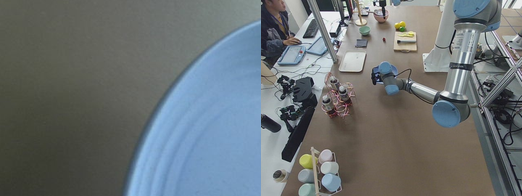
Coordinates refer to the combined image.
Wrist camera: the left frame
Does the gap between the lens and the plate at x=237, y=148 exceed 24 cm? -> nope
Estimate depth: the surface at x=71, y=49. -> 22.3 cm
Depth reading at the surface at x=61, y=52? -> 22.0 cm
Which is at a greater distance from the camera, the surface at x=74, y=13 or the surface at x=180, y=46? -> the surface at x=180, y=46
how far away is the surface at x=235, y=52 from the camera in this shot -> 17.4 cm
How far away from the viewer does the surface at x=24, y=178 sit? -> 21.9 cm
